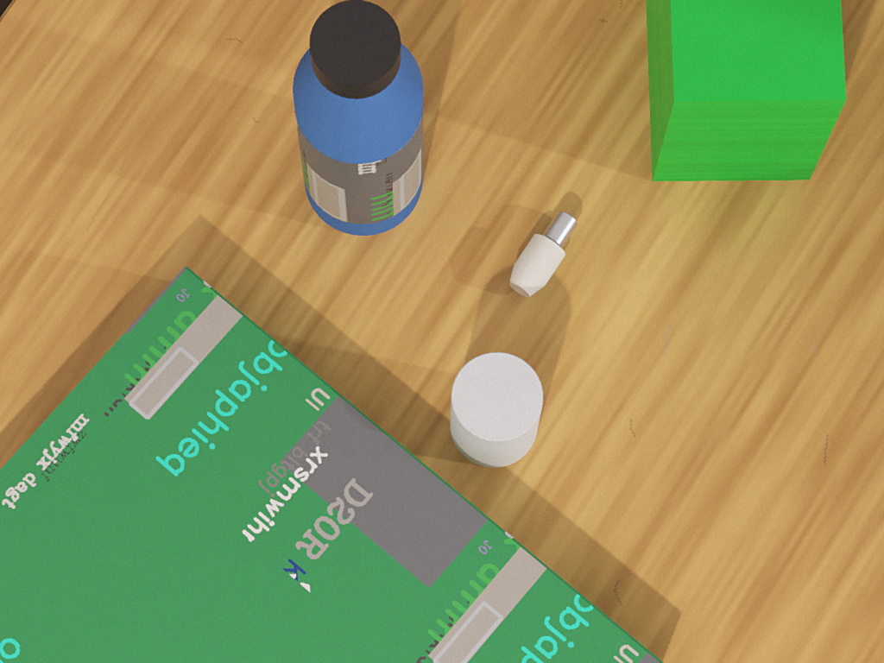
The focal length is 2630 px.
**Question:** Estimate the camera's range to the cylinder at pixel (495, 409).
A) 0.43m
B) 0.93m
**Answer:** B

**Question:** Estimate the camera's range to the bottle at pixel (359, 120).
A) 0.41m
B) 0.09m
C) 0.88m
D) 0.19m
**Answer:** C

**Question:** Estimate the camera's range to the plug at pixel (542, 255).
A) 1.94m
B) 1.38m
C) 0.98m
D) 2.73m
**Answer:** C

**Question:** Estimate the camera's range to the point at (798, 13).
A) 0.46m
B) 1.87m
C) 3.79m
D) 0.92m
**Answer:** D

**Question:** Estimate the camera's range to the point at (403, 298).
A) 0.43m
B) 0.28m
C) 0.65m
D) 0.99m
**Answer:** D

